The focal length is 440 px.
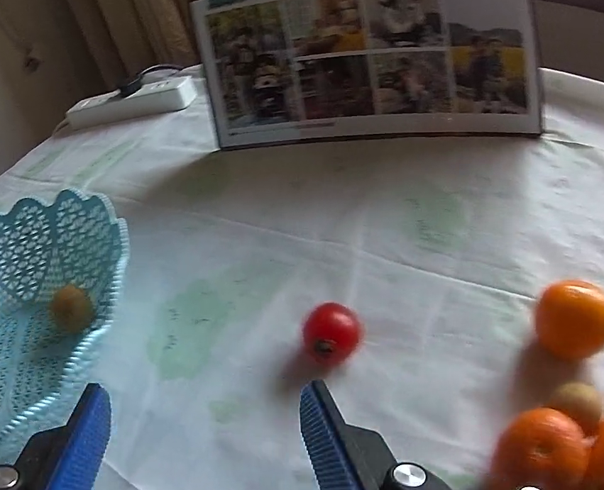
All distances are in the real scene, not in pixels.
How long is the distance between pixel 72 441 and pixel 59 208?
23.0cm

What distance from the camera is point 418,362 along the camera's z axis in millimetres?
195

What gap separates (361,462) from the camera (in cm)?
8.3

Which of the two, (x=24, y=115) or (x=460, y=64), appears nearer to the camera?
(x=460, y=64)

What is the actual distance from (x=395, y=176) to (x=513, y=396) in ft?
0.59

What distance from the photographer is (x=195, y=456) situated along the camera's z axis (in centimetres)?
17.2

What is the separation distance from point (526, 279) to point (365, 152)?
0.17 metres

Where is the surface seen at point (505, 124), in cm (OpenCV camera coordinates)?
(17.6, -10.2, 33.1)

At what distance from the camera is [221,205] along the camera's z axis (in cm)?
31.7

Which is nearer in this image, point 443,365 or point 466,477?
point 466,477

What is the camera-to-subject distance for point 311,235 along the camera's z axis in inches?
10.88

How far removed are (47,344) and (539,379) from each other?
27.4cm

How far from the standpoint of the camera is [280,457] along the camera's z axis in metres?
0.17

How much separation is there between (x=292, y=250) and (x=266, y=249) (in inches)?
0.67

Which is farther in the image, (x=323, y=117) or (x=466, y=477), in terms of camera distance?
(x=323, y=117)

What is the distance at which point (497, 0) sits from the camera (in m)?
0.29

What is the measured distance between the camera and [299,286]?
0.798ft

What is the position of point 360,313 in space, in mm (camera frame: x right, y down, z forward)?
(31, 35, 223)

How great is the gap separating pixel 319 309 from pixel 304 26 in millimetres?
246

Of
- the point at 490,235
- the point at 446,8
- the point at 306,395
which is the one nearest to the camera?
the point at 306,395

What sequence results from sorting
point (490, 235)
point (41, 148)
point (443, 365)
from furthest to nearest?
point (41, 148) → point (490, 235) → point (443, 365)

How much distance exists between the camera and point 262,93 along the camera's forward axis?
0.36m

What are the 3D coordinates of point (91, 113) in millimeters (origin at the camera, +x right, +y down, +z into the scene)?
(-272, -183, 513)
